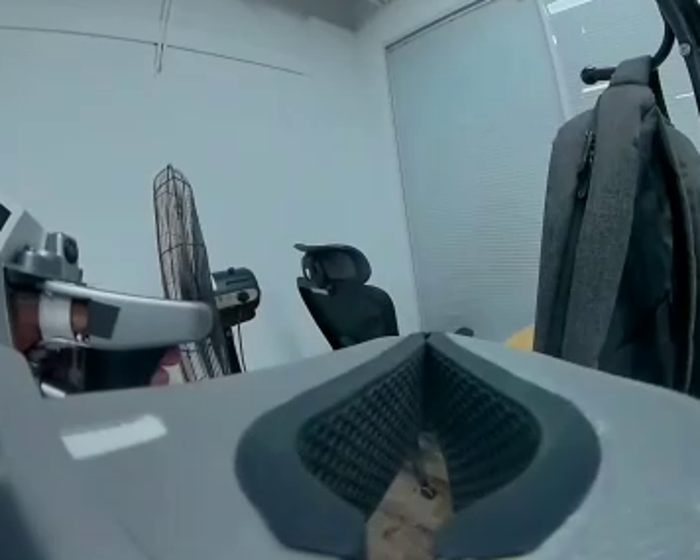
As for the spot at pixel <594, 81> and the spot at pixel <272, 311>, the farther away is the spot at pixel <272, 311>.
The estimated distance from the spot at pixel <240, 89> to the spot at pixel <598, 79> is six feet.
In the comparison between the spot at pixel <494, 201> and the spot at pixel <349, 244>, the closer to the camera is the spot at pixel <494, 201>.
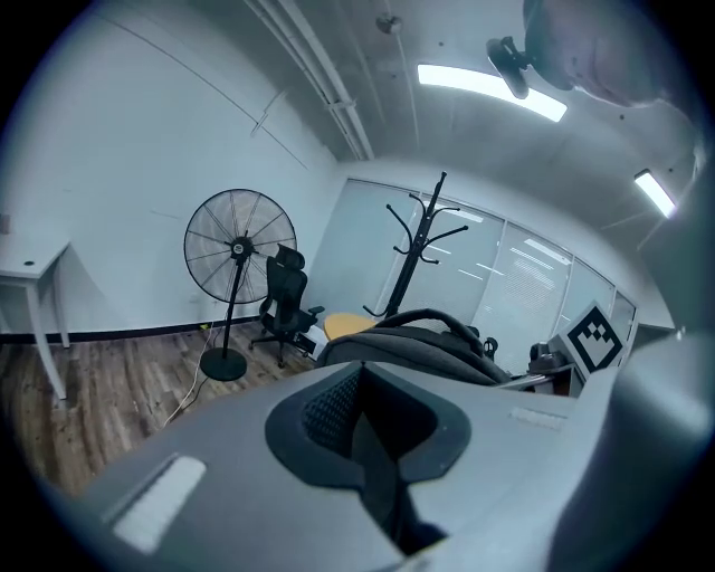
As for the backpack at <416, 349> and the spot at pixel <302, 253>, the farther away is the spot at pixel <302, 253>.
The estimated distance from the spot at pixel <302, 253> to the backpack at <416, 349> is seven feet.
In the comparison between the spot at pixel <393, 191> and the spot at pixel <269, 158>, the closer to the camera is the spot at pixel <269, 158>.
